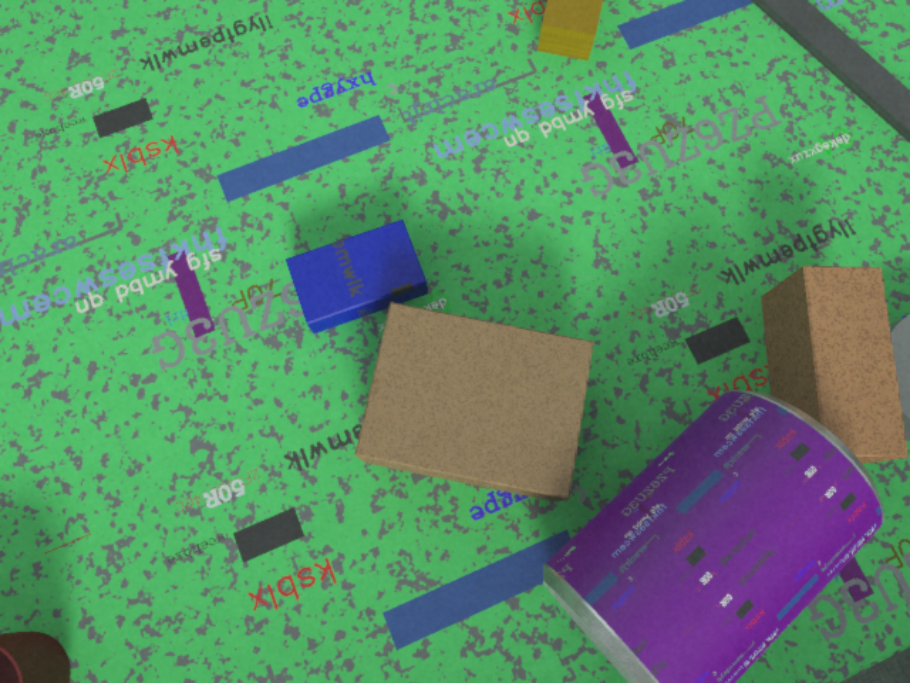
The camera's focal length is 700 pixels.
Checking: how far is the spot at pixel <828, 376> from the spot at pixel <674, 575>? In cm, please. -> ~11.1 cm.
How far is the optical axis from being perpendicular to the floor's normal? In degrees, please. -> ~75°.
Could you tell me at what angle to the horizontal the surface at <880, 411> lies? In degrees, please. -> ~0°.
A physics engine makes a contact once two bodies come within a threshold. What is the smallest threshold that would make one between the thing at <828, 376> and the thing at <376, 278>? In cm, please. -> ~15.9 cm.
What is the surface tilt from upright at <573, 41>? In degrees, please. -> ~0°.
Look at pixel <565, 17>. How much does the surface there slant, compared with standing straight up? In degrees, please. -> ~90°.
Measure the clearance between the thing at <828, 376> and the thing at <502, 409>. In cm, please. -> ~8.8 cm.
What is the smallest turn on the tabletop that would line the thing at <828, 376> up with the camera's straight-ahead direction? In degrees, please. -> ~0°.
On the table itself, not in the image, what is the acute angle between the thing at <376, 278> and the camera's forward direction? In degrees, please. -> ~69°.
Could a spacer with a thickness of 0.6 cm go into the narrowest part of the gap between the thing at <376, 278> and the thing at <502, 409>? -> Yes.
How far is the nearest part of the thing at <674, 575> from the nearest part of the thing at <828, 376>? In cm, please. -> ~0.4 cm.
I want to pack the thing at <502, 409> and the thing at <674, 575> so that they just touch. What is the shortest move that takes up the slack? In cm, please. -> ~1.1 cm.
